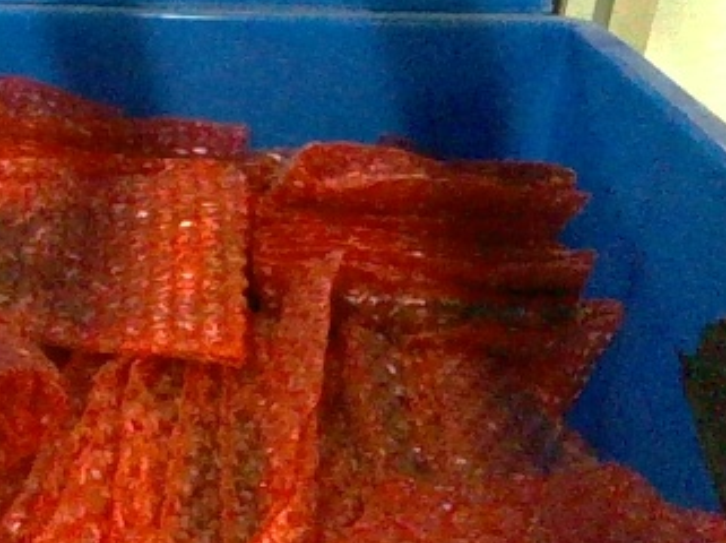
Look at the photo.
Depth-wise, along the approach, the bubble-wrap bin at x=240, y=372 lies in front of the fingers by 0.166 meters.
